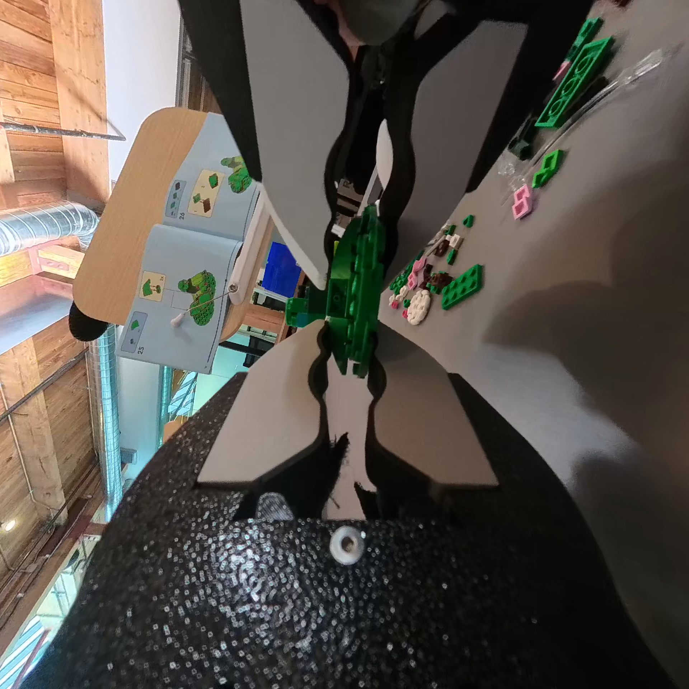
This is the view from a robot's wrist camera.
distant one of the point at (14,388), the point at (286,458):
the point at (14,388)
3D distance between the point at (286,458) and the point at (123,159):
14.8 ft
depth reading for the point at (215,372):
16.2 ft
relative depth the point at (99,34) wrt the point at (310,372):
8.5 ft
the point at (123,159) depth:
10.6 ft
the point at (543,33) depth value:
0.2 ft
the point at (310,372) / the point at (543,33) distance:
0.3 ft
